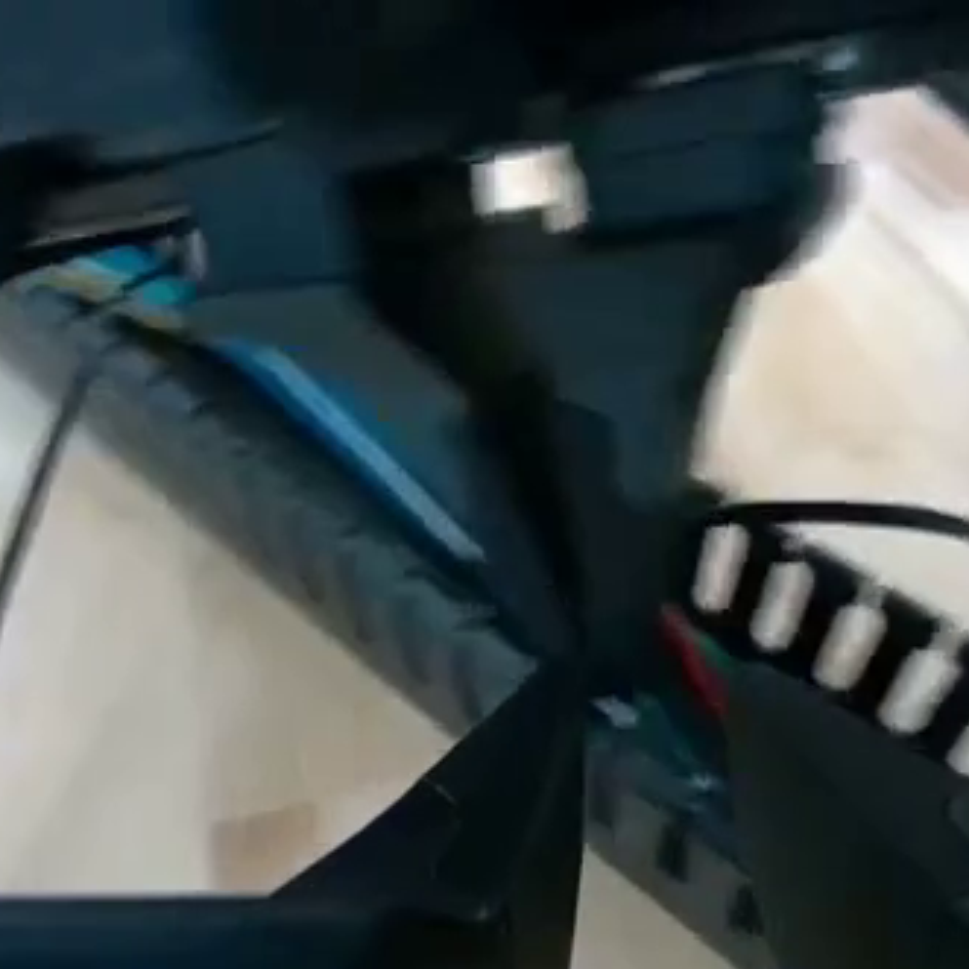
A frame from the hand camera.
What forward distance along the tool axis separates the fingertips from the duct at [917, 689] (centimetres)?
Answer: 3.7 centimetres forward.
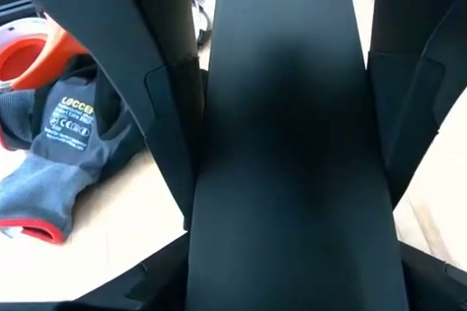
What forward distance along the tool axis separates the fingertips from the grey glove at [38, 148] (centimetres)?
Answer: 18.3 centimetres forward.
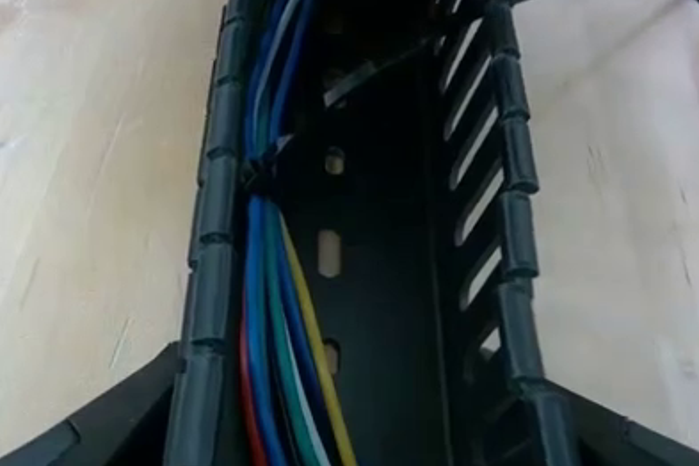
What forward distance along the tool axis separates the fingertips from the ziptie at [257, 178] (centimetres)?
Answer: 1.2 centimetres forward.
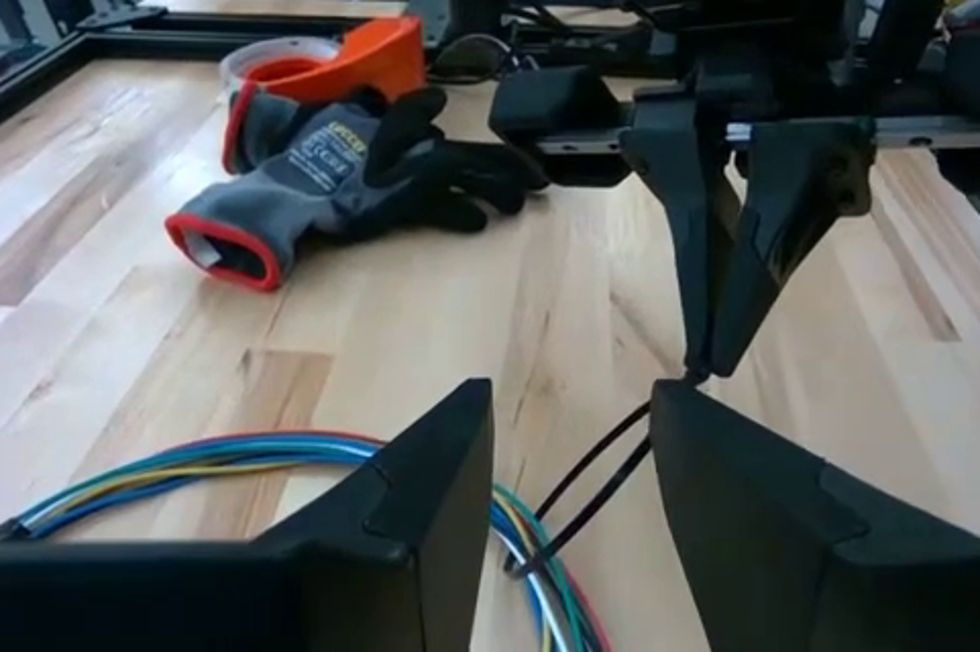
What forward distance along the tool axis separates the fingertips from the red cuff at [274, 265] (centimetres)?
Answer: 25.1 centimetres forward.
